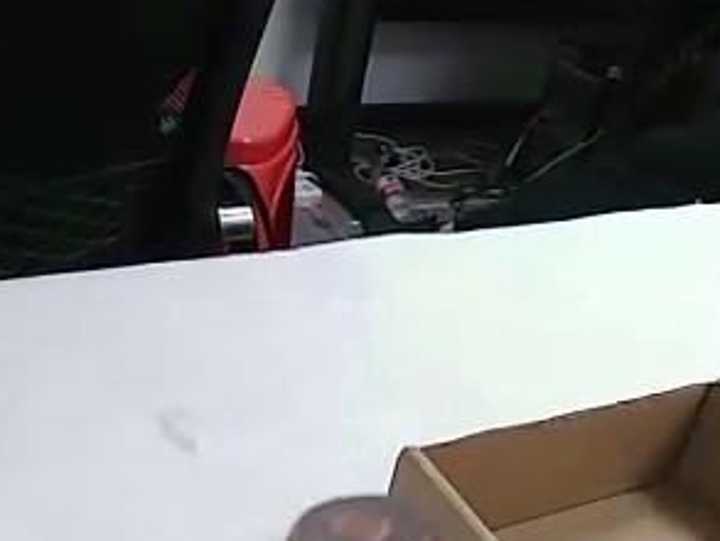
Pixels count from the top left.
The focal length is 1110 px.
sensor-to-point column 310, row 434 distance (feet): 1.6
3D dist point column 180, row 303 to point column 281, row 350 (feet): 0.2
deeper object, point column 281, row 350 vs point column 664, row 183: point column 664, row 183
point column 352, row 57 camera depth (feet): 8.2
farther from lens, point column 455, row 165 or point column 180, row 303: point column 455, row 165
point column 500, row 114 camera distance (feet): 9.3
